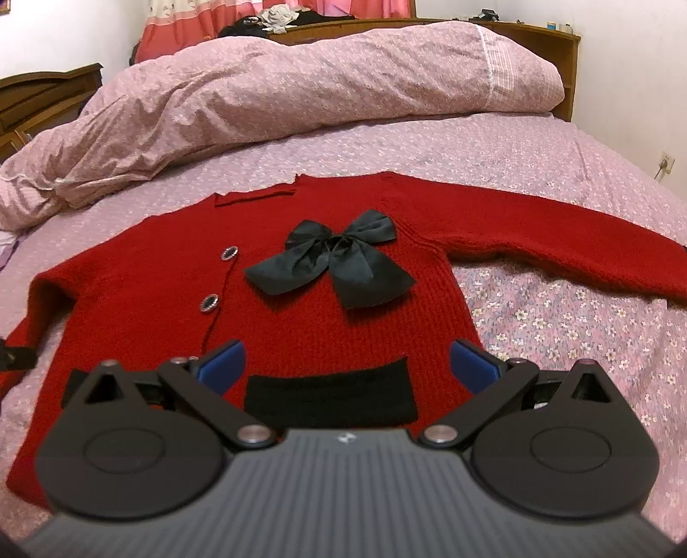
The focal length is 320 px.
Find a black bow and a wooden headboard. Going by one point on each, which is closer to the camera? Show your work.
Black bow: at (335, 262), depth ≈ 30.2 cm
Wooden headboard: at (536, 38), depth ≈ 144.1 cm
Compare the depths: 30.2 < 144.1
Closer: black bow
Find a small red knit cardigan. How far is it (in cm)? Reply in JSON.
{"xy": [343, 326], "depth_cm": 25.0}
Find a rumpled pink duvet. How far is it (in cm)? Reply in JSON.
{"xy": [300, 99], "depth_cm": 59.1}
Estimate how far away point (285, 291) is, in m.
0.28
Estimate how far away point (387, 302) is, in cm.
25.7
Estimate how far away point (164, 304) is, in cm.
28.9
